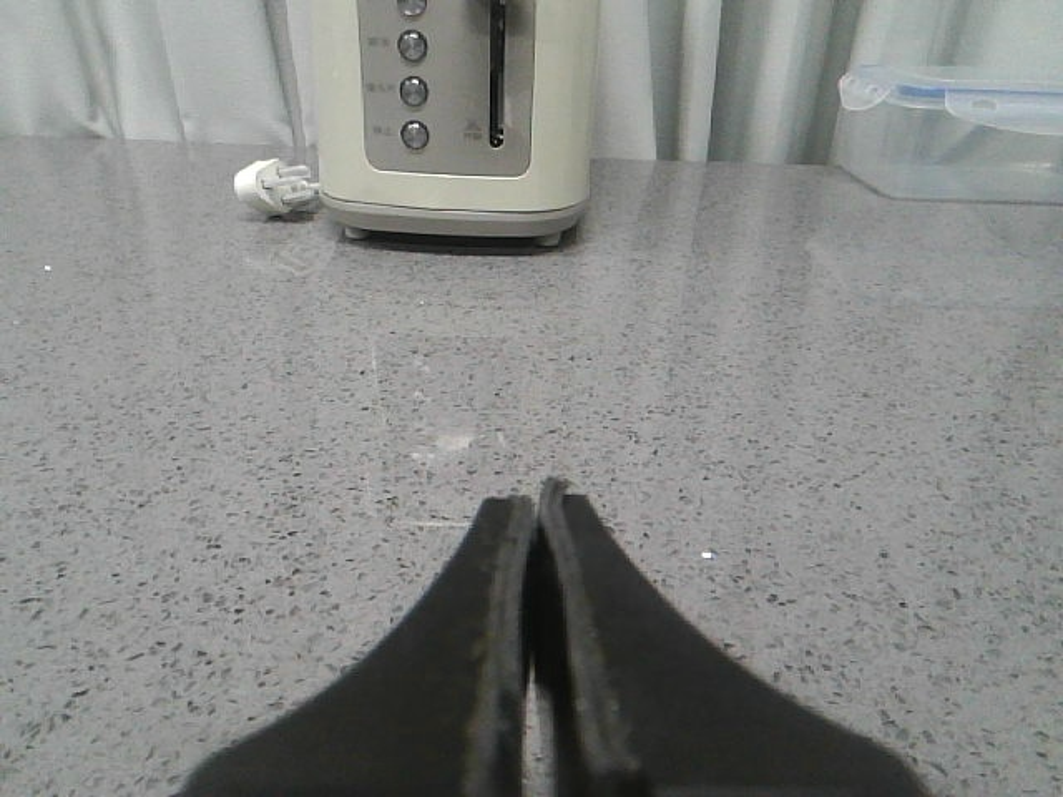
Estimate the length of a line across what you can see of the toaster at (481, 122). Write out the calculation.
Real size ≈ 13.9 cm
Edges: (319, 122), (590, 122)
Size in the image = 590 − 319 = 271 px
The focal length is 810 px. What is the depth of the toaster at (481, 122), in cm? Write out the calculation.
Distance from the camera = focal length × real size / size in the image = 810 × 13.9 / 271 = 41.5 cm
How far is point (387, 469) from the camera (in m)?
0.258
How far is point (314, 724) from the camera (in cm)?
6.3
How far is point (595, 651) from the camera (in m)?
0.075
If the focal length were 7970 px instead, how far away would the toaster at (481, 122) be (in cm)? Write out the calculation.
Distance from the camera = focal length × real size / size in the image = 7970 × 13.9 / 271 = 408.8 cm
